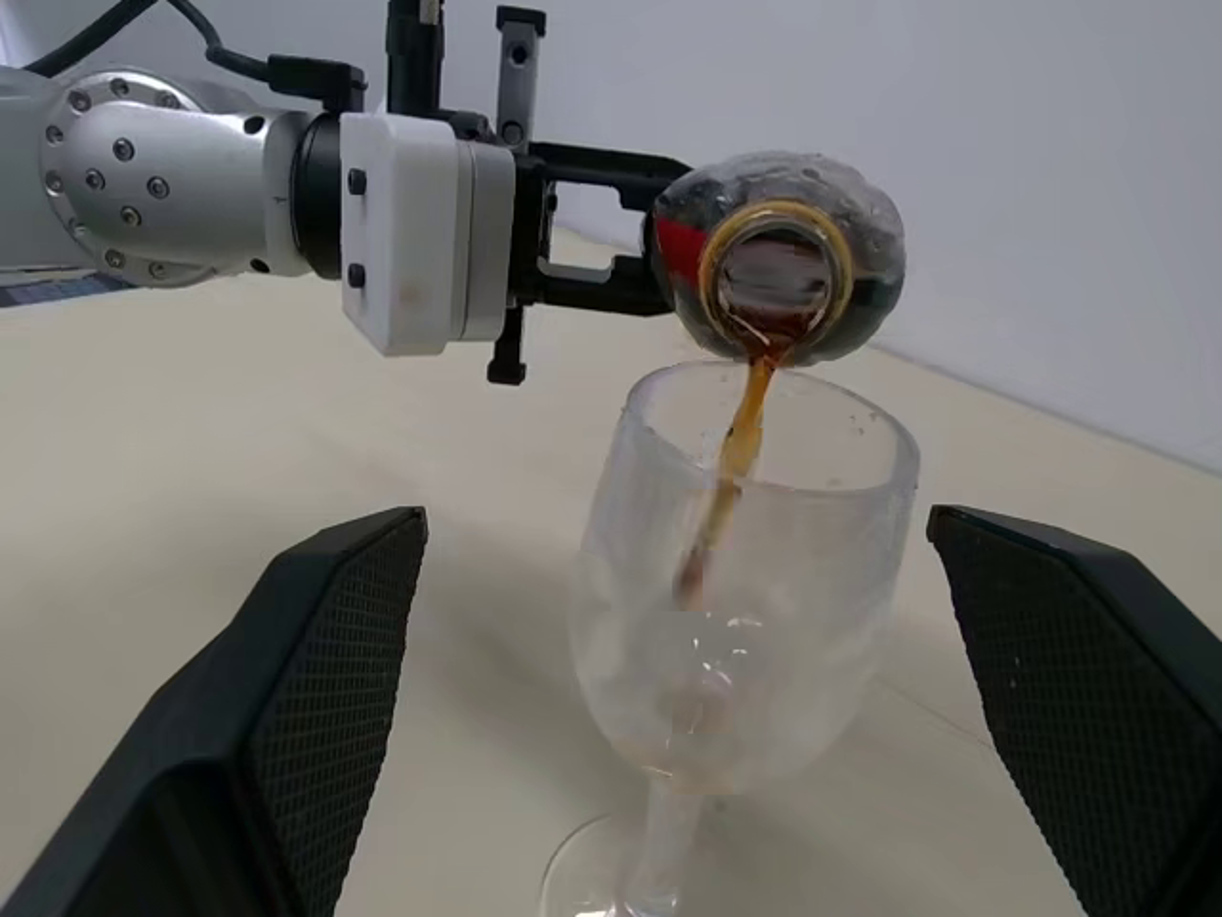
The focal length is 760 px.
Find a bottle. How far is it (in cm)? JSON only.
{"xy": [774, 247], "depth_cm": 14.8}
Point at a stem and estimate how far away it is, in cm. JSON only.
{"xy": [655, 879], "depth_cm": 24.8}
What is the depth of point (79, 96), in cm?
19.4
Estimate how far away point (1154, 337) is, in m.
0.529
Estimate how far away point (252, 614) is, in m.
0.069
